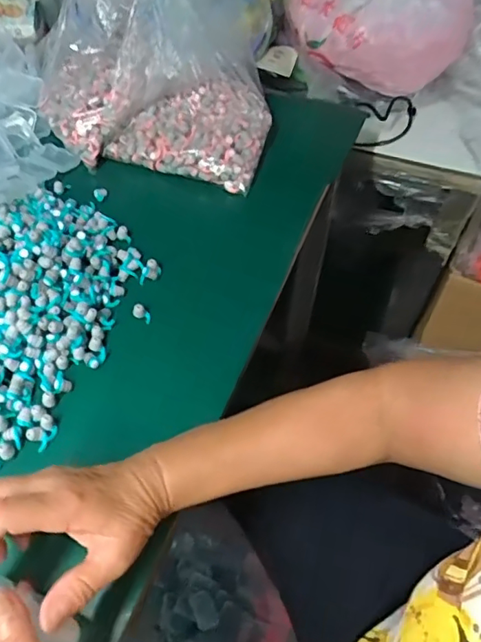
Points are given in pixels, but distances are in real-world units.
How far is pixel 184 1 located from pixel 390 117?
38.6 centimetres

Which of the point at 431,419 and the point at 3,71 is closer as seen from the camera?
the point at 431,419

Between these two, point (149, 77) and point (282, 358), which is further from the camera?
point (282, 358)

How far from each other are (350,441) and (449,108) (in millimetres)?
678

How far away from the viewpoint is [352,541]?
58.2 cm

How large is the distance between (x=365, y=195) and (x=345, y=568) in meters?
0.53

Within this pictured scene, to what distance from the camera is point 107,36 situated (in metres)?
0.62

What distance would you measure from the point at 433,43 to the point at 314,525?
2.238 feet

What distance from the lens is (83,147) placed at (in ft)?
1.96

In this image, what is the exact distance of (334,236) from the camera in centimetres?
91.1

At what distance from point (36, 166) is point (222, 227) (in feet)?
0.82

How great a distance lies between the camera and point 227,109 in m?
0.62

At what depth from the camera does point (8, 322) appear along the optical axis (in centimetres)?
43.7

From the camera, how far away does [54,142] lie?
622 millimetres

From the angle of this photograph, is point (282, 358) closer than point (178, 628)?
No

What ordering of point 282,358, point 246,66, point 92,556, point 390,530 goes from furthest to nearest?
1. point 282,358
2. point 246,66
3. point 390,530
4. point 92,556

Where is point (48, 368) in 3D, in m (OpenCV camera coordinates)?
(-0.167, 0.041, 0.444)

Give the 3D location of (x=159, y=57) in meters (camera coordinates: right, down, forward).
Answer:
(-0.094, -0.305, 0.580)

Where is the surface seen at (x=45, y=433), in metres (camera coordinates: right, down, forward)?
(-0.159, 0.091, 0.417)

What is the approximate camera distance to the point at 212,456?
1.224 ft

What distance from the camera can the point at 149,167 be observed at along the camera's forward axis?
603 mm

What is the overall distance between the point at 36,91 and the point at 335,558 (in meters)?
0.66

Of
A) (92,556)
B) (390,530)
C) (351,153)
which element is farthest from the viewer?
(351,153)
